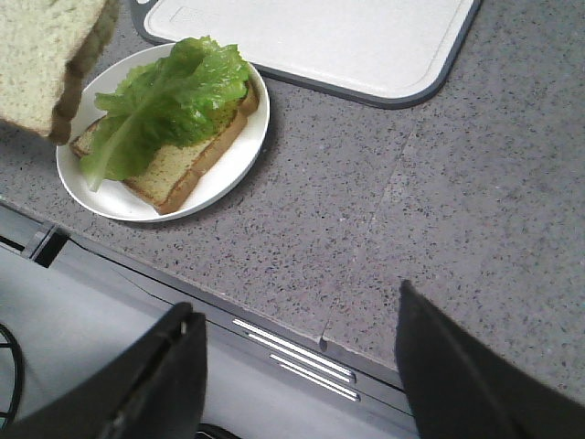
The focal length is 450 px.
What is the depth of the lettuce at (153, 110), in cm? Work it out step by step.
True size: about 14.2 cm
Edge pixels: (91, 143), (246, 62)
Size in the image = sqrt((246 - 91)^2 + (143 - 62)^2) = 175 px
Distance = focal length * true size / size in the image = 450 * 14.2 / 175 = 36.5 cm
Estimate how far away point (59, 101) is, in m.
0.257
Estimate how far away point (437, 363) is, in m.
0.087
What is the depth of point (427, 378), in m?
0.093
